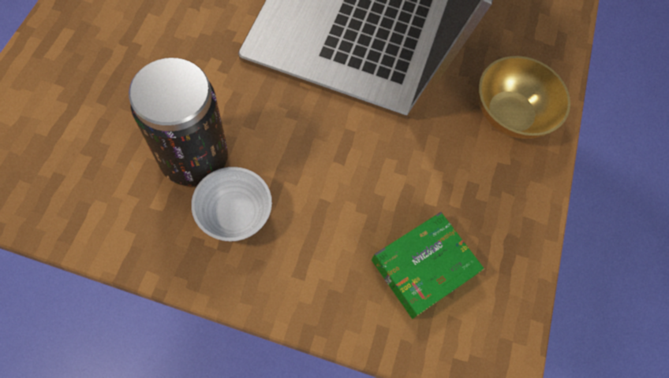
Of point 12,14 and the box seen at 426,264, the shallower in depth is the box seen at 426,264.
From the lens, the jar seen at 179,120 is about 0.47 m away.
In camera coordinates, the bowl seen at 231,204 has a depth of 0.59 m.
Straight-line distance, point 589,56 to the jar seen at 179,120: 0.56 m.
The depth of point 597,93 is 1.68 m.
